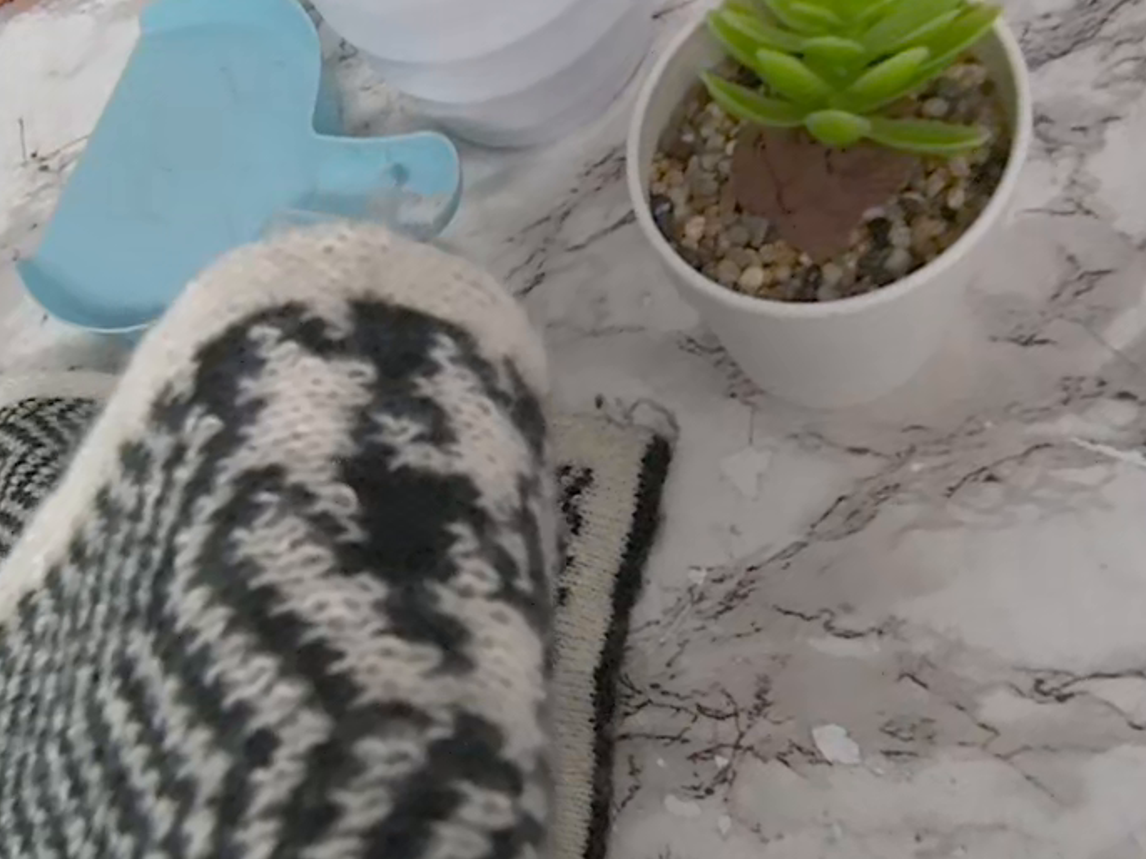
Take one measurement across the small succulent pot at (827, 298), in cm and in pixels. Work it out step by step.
Physical size ≈ 8.6 cm
Edges: (632, 200), (997, 214)
Apparent size = √((997 − 632)² + (214 − 200)²) = 365 px
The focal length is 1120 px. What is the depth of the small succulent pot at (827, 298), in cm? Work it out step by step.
Distance from the camera = focal length × physical size ÷ apparent size = 1120 × 8.6 ÷ 365 = 26.4 cm
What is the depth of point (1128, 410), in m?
0.307
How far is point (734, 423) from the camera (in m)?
0.345
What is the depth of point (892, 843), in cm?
29.8
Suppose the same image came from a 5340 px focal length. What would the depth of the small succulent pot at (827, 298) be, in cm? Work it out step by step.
Distance from the camera = focal length × physical size ÷ apparent size = 5340 × 8.6 ÷ 365 = 125.8 cm
